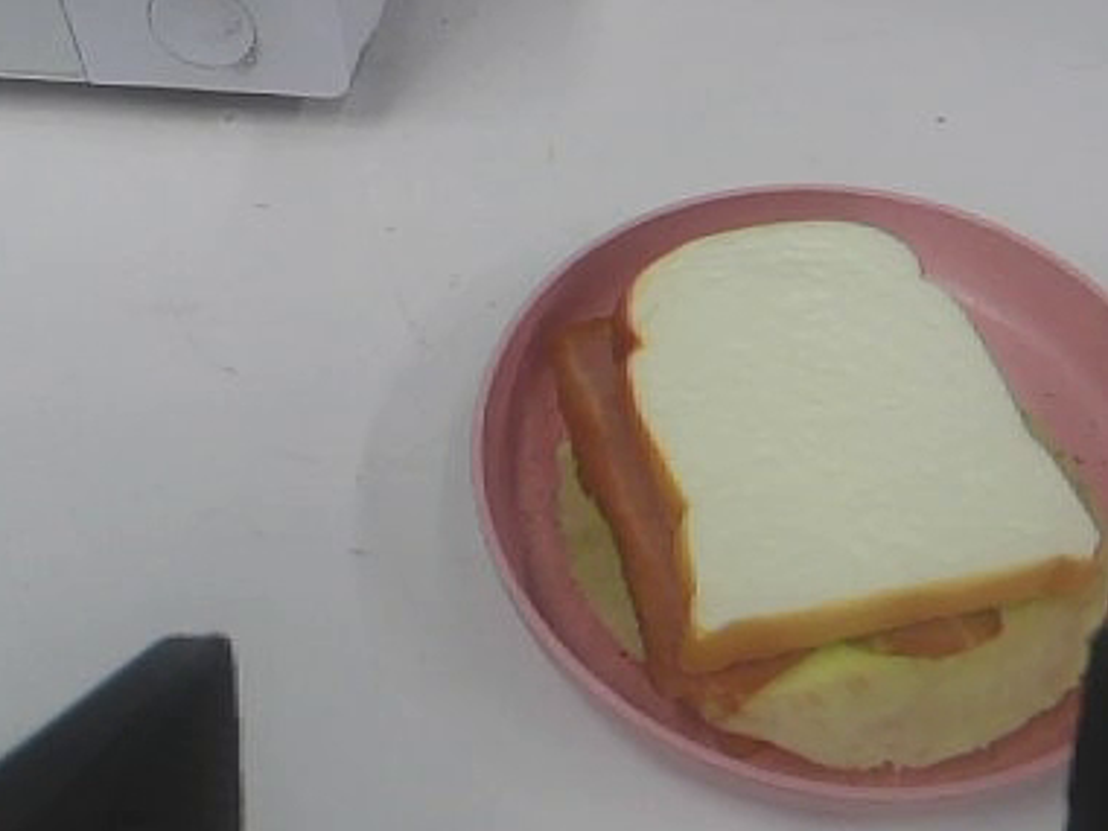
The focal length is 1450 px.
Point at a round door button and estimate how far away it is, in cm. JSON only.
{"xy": [202, 21], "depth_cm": 49.5}
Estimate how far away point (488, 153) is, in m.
0.528
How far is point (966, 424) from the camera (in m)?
0.389
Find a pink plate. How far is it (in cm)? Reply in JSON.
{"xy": [1083, 368], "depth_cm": 44.9}
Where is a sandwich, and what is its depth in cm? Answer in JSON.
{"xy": [855, 561], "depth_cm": 35.9}
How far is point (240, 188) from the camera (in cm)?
51.1
